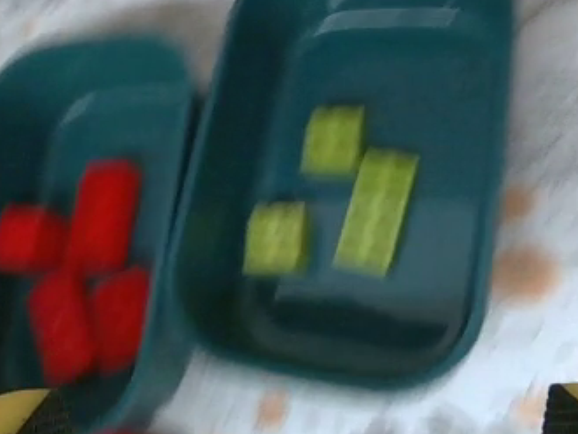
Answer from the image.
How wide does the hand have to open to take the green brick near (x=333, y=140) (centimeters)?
Something like 3.4 cm.
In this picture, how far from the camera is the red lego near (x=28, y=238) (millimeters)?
Approximately 430 mm.
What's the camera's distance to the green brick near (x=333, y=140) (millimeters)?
401 mm or so.
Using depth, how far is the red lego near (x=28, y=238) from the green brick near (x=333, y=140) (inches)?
Somewhere around 8.0 in.
